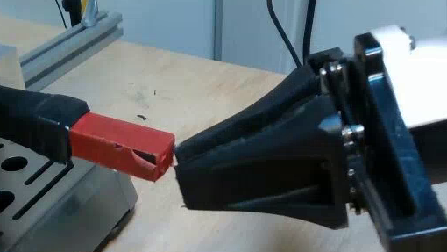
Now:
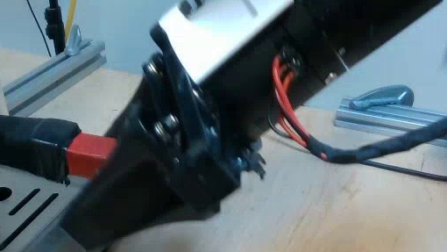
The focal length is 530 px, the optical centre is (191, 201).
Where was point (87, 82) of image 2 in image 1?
[103, 54]
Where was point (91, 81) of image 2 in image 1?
[107, 53]
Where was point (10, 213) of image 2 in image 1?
[25, 183]
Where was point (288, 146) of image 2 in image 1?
hidden
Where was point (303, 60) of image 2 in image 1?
moved
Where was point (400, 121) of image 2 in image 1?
hidden
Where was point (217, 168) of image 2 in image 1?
moved
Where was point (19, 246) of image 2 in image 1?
[35, 215]
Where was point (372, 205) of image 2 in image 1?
hidden
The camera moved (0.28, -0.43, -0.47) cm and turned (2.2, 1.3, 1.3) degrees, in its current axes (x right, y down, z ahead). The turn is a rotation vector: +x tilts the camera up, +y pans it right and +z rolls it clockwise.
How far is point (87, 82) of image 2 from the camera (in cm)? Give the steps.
In image 1: (103, 54)
Lens distortion: small
With the camera's turn undone = (103, 54) rotated by (-2.2, -1.3, -1.3) degrees = (88, 77)
Shift in y = 77 − 82 = -5 px, too small to triangulate
Estimated depth ≈ 68.3 cm
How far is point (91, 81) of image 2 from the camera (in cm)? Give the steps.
In image 1: (107, 53)
Lens distortion: small
With the camera's turn undone = (107, 53) rotated by (-2.2, -1.3, -1.3) degrees = (92, 76)
Shift in y = 76 − 81 = -5 px, too small to triangulate
Estimated depth ≈ 68.5 cm
